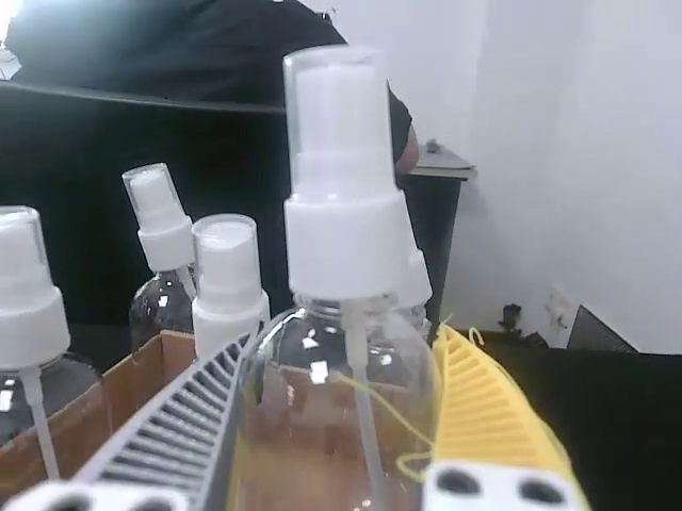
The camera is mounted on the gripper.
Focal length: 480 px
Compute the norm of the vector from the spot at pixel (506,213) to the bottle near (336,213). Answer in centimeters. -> around 149.7 cm
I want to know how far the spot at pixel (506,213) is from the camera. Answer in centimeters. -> around 148.4 cm
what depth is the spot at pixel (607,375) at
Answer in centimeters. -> around 34.3 cm
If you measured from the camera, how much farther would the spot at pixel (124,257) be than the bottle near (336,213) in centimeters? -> around 33.9 cm
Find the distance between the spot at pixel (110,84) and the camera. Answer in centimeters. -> around 42.5 cm
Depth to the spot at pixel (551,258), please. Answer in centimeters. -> around 136.4 cm
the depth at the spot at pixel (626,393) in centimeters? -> around 32.4 cm
